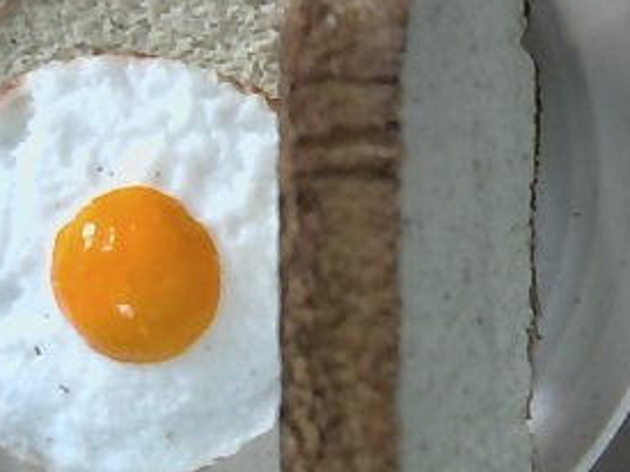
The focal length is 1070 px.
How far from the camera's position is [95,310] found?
0.216 m

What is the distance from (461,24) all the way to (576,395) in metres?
0.122

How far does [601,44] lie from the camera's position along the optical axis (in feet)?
0.759

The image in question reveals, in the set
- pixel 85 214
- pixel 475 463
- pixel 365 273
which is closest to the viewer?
pixel 365 273

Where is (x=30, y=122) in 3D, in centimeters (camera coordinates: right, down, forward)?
(-5.9, -2.4, 21.9)

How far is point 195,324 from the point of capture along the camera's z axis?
22.0 cm

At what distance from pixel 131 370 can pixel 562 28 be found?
0.119 m

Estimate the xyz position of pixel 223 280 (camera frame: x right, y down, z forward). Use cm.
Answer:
(-1.9, 0.9, 22.0)

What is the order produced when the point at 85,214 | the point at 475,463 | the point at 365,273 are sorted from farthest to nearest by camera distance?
the point at 85,214 > the point at 475,463 > the point at 365,273

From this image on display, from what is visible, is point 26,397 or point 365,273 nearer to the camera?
point 365,273

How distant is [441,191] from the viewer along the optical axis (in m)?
0.138

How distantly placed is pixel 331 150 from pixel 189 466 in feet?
0.408

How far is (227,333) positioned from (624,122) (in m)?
0.097

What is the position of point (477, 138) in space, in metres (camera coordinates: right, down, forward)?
(0.023, -0.014, 0.152)

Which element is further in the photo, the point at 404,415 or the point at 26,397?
the point at 26,397

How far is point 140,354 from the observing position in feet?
0.720

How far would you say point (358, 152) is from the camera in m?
0.126

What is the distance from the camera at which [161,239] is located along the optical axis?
215mm

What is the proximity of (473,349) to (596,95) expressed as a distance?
0.106 metres

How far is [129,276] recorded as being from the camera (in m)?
0.214

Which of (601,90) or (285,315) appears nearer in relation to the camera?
(285,315)

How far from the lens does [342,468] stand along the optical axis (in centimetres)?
13.2

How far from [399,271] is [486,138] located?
0.036m
